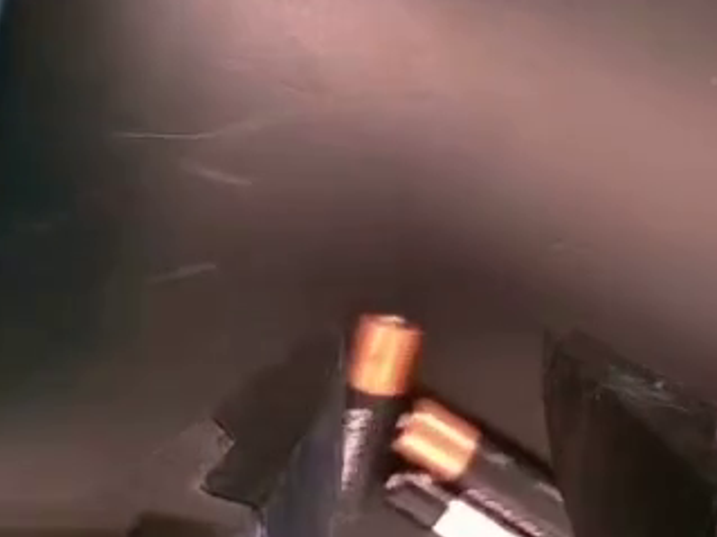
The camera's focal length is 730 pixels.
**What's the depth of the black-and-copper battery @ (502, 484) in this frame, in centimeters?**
The black-and-copper battery @ (502, 484) sits about 18.4 cm away.

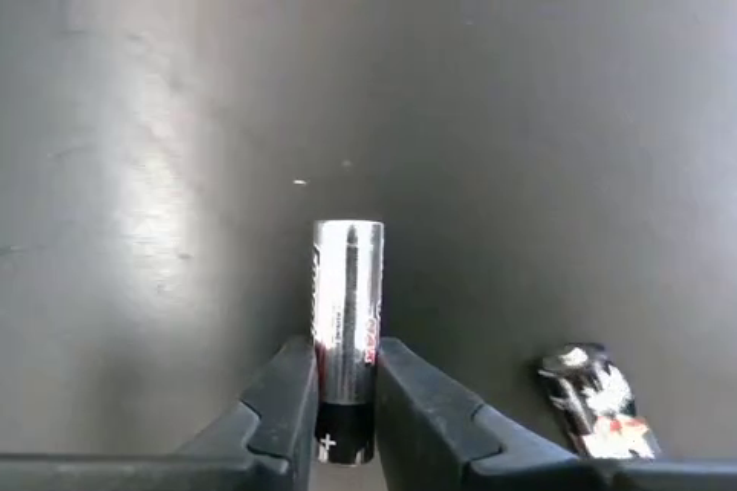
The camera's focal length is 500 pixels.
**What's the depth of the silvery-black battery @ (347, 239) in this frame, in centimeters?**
The silvery-black battery @ (347, 239) sits about 9.7 cm away.

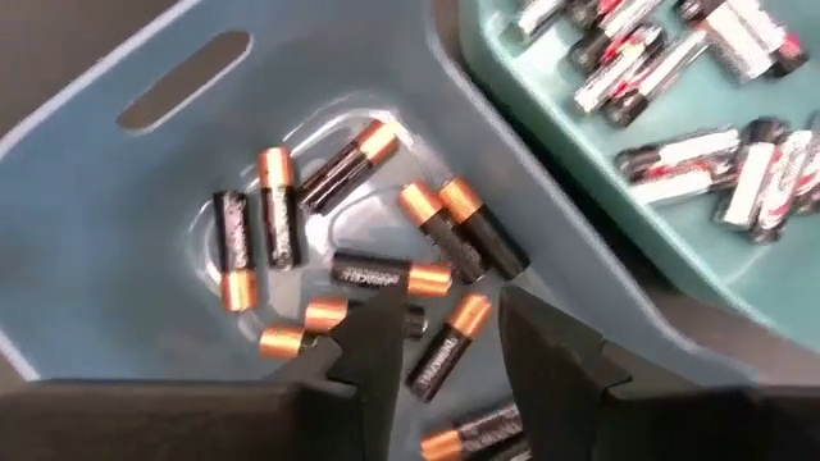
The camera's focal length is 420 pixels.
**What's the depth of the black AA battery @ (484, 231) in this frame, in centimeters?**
The black AA battery @ (484, 231) sits about 17.2 cm away.

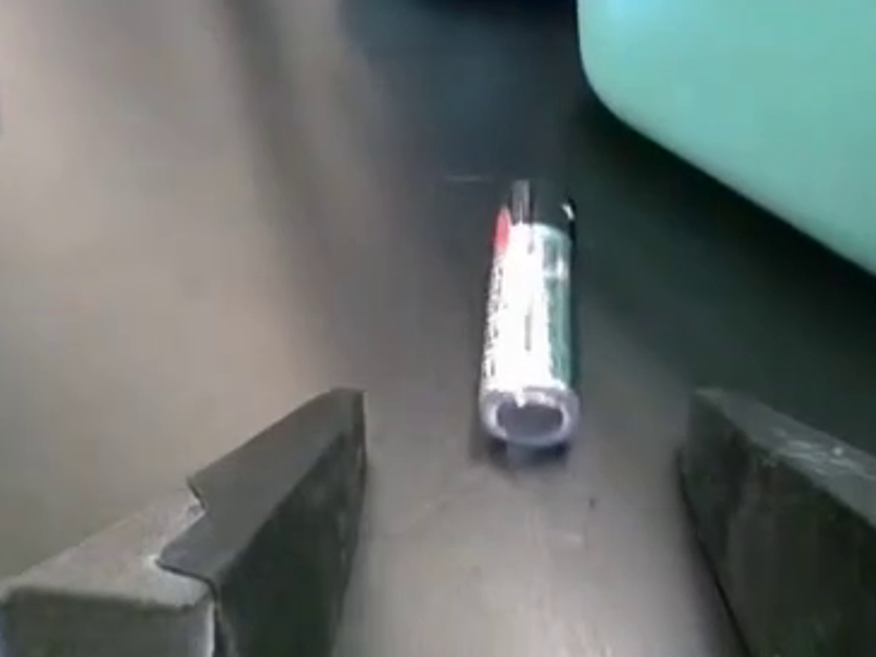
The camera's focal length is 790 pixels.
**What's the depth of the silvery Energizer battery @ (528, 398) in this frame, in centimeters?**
The silvery Energizer battery @ (528, 398) sits about 9.3 cm away.

